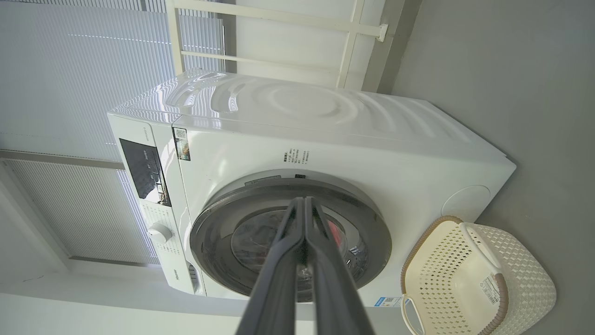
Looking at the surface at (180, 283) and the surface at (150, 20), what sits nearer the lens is the surface at (180, 283).
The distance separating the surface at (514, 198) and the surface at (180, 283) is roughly 935 mm.
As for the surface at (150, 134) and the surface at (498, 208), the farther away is the surface at (498, 208).
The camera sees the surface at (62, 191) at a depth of 1880 mm.
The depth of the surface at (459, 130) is 572 mm.
